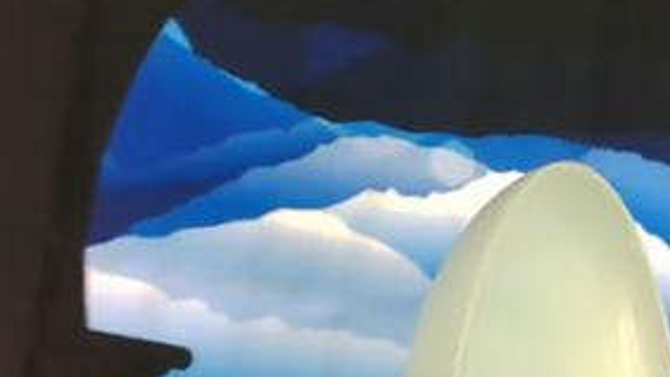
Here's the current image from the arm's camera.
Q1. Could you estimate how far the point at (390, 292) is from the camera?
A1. 45 cm

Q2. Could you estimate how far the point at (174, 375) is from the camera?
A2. 46 cm

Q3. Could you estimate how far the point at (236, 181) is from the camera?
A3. 46 cm

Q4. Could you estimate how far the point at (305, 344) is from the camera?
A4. 45 cm

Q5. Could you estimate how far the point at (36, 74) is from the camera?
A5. 47 cm

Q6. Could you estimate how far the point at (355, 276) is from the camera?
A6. 45 cm

